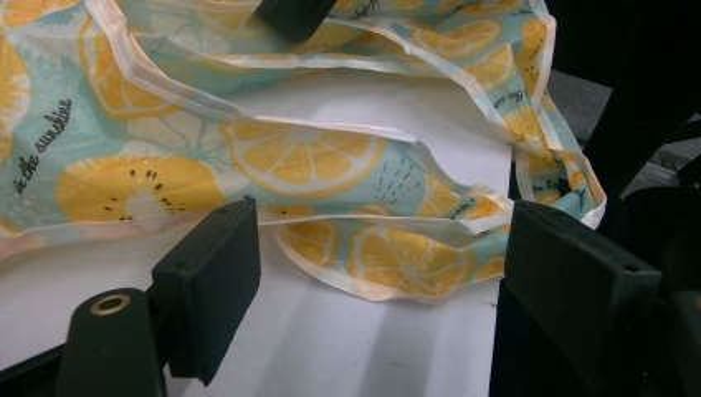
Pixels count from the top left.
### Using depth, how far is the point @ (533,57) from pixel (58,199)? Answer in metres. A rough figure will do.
approx. 0.21 m

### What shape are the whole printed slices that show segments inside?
They are round, though folds in the material distort them.

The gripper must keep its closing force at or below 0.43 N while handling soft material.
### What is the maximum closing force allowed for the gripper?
The maximum closing force allowed is 0.43 N.

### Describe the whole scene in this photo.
A crumpled teal fabric item printed with yellow fruit slices and pale edging lies on a white surface. Two black gripper jaws reach in from the lower left and lower right. The area beyond the surface on the right is mostly dark.

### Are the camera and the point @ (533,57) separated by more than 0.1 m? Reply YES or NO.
YES

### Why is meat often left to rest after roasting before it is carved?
Resting helps the meat keep more of its juices when it is cut.

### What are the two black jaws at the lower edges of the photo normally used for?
Gripping and holding objects

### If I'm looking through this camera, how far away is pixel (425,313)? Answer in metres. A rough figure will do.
approx. 0.14 m

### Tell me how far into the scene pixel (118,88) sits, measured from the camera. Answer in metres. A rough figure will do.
approx. 0.13 m

